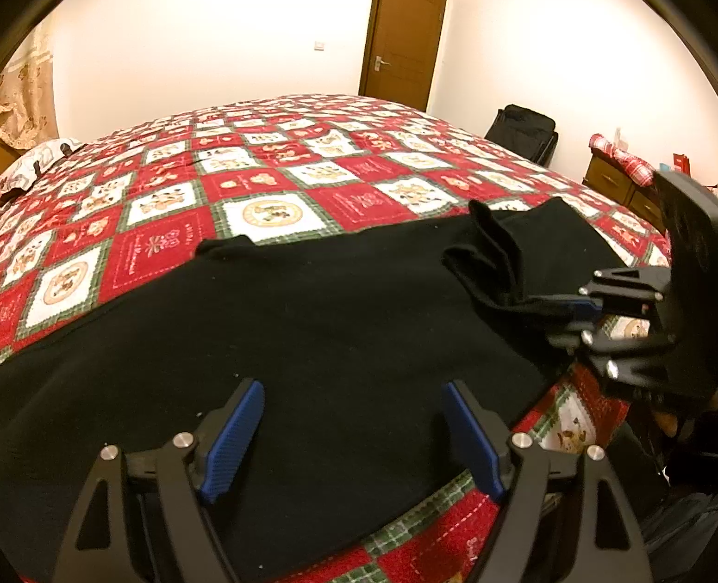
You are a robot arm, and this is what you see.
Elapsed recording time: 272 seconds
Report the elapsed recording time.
272 seconds
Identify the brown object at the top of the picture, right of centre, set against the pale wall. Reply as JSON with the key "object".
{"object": "door"}
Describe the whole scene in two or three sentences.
A bedroom is seen from close to a bed with a red, white and green patchwork cover, on which a large piece of black fabric is spread out. Two gripper fingers with blue pads are in the foreground, and another gripper at the right is at a raised fold of the fabric. Pale walls, a brown door and a wooden nightstand are in the background.
What's the depth of the point at (x=494, y=89) in this frame? [metres]
1.90 m
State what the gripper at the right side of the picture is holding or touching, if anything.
a fold of black fabric
How far from the point at (x=168, y=112) is the red patchwork quilt @ (x=266, y=177)? [metres]
2.04 m
